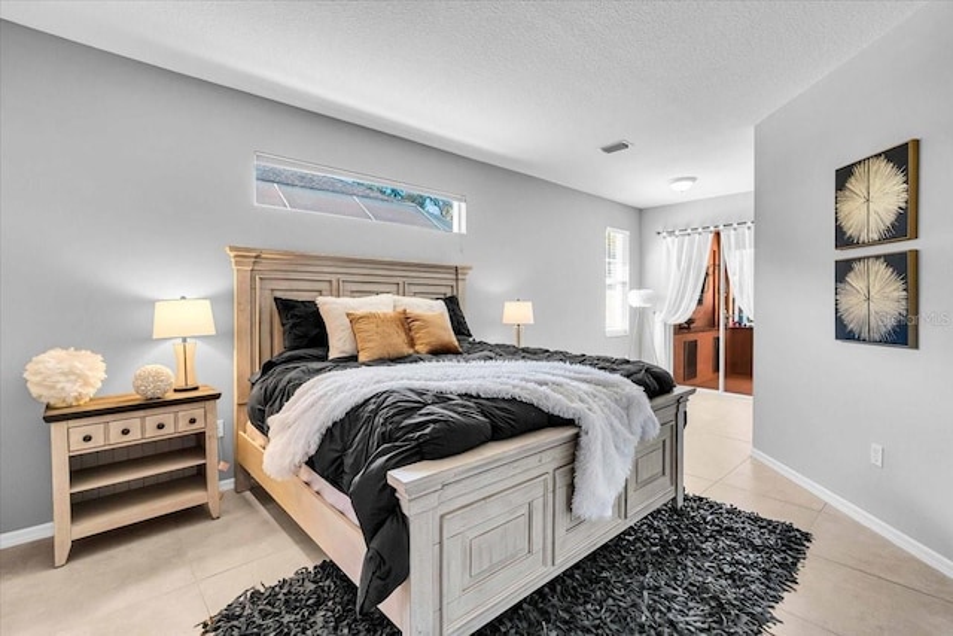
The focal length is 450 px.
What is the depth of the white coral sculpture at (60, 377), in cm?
213.9
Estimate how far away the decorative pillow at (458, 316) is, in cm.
367.6
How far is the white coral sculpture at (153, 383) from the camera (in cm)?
234.6
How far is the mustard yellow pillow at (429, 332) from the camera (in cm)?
299.7
